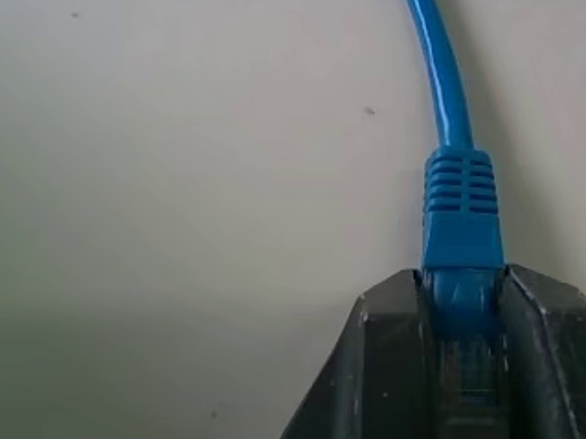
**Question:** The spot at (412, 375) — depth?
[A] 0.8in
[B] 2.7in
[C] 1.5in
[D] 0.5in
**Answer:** B

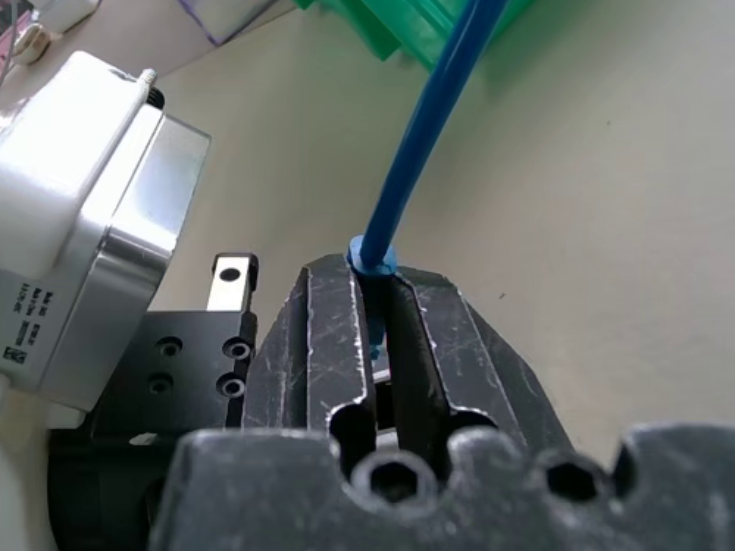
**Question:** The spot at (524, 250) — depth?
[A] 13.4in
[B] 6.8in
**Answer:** B

